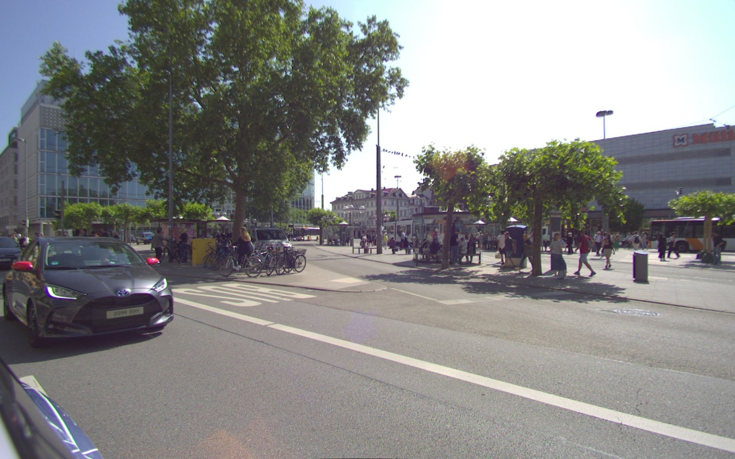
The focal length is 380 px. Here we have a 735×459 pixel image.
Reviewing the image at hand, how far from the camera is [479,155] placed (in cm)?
1667

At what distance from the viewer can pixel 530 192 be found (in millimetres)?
13685

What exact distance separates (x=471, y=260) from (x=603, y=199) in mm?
9671

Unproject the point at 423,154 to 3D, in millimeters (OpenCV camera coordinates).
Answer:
(2935, -3406, 18222)

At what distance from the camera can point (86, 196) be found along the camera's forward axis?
75868mm

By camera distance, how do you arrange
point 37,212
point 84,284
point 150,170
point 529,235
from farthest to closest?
1. point 37,212
2. point 150,170
3. point 529,235
4. point 84,284

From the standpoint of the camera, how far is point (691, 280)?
13.8 m

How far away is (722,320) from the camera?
7.20 metres

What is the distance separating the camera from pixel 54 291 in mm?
5598

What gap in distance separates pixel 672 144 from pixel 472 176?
51.8 metres

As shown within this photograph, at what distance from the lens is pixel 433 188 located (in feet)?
56.4

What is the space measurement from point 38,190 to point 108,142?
67.6 m

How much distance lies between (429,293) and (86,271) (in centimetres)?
778

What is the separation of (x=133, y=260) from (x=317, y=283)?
5983 mm

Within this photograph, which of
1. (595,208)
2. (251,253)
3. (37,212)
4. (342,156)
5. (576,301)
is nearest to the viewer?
(576,301)

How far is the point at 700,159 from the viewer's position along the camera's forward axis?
50.2 metres

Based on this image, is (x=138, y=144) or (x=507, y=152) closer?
(x=507, y=152)

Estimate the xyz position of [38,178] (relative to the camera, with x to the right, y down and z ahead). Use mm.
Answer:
(-60298, -9017, 71333)

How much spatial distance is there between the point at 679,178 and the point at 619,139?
14.7 metres

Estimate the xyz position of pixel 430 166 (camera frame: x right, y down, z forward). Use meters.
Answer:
(3.21, -2.82, 17.89)

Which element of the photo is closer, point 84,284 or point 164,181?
point 84,284

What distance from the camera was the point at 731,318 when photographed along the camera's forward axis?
7.41m

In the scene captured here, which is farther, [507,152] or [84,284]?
[507,152]
